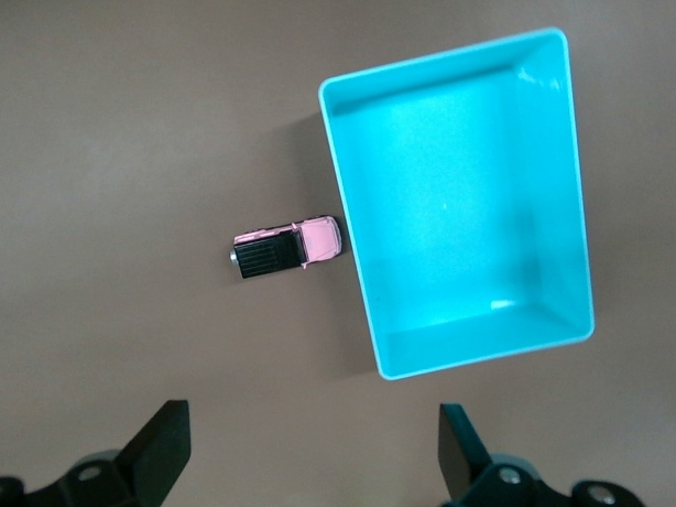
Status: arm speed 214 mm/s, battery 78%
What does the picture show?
A robot gripper's view from above of a small toy vehicle next to an empty open container on a plain surface.
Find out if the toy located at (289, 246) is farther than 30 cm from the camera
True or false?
True
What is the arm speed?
The arm speed is 214 mm/s.
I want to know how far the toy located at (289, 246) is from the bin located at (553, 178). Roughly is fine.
Best guess: 30 cm.
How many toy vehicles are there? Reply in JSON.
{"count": 1}
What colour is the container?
Bright blue
